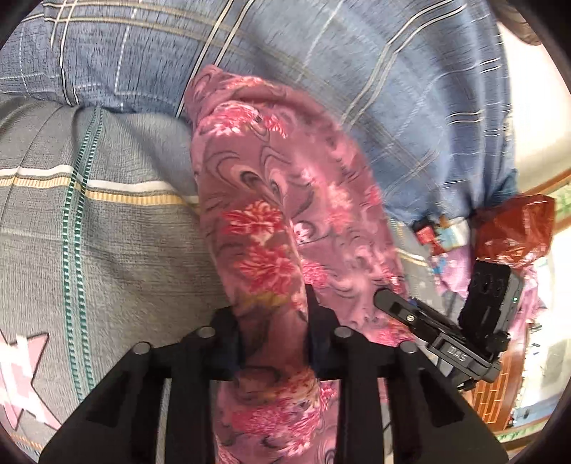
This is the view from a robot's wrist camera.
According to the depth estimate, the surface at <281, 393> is 7.5 cm from the camera.
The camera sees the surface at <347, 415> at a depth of 4.1 cm.
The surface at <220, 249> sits 9.0 cm from the camera.
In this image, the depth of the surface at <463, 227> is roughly 42.2 cm.
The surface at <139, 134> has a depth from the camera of 13.0 cm.
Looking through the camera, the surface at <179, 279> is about 11.6 cm away.
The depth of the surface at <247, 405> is 7.3 cm.
